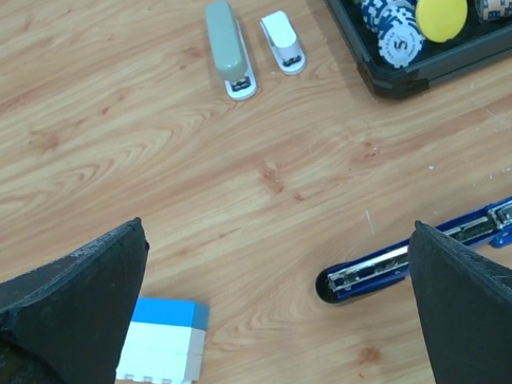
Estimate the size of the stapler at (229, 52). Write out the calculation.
Actual span ~ 10.7 cm
Edge pixels: (215, 1), (243, 99)
Span in pixels = sqrt((243 - 215)**2 + (99 - 1)**2) = 102 px
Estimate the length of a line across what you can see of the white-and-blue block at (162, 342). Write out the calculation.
Actual span ~ 6.2 cm
Edge pixels: (156, 383), (169, 299)
Span in pixels = sqrt((169 - 156)**2 + (383 - 299)**2) = 85 px
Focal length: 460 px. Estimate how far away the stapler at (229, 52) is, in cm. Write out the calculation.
Depth = focal length * actual span / span in pixels = 460 * 10.7 / 102 = 48.3 cm
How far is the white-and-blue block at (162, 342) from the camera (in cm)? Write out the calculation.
Depth = focal length * actual span / span in pixels = 460 * 6.2 / 85 = 33.6 cm
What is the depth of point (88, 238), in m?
0.43
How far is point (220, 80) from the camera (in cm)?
47.3
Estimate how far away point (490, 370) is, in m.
0.09
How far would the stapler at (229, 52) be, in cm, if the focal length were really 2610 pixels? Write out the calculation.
Depth = focal length * actual span / span in pixels = 2610 * 10.7 / 102 = 273.8 cm
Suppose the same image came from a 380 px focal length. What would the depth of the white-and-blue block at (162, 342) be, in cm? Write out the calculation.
Depth = focal length * actual span / span in pixels = 380 * 6.2 / 85 = 27.7 cm
